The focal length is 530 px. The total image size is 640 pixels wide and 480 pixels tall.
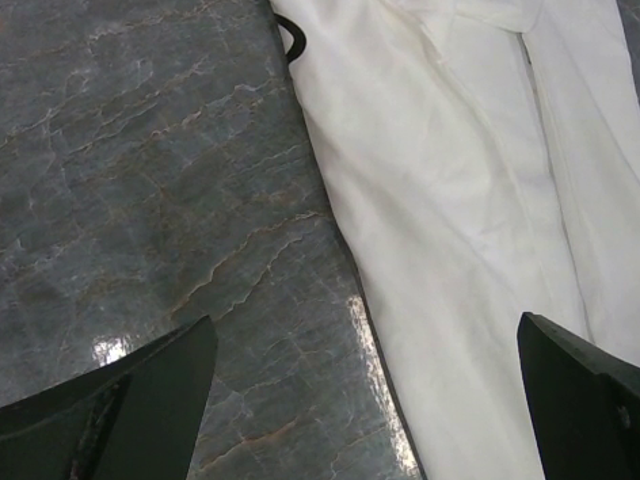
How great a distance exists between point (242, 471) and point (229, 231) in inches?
5.33

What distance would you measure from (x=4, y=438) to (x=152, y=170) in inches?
9.77

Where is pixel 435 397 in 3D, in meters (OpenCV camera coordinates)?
(0.071, 0.097, 0.319)

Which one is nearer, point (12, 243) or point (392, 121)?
point (12, 243)

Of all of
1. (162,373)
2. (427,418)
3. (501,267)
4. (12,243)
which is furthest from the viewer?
(501,267)

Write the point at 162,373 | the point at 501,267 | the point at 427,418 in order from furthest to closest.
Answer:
the point at 501,267 → the point at 427,418 → the point at 162,373

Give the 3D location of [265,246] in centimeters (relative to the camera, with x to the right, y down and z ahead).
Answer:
(-3.1, 0.4, 31.3)

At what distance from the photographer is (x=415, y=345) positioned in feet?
1.04

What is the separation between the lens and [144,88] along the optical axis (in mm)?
308

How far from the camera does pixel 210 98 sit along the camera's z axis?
315mm

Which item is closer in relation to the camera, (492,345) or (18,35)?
(18,35)

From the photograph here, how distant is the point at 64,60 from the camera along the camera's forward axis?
30.1cm

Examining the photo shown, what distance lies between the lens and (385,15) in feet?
1.11

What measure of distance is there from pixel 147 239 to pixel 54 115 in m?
0.08

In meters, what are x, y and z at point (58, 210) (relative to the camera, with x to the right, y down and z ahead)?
(-0.136, -0.015, 0.292)

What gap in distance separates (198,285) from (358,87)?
154 mm

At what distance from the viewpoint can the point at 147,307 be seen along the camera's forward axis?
0.971 feet

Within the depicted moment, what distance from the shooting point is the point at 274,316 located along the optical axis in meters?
0.31

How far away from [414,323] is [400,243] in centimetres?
5.0

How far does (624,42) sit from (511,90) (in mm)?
109

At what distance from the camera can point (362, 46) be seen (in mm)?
337

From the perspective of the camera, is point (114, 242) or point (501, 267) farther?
point (501, 267)

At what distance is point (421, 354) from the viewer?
12.56 inches
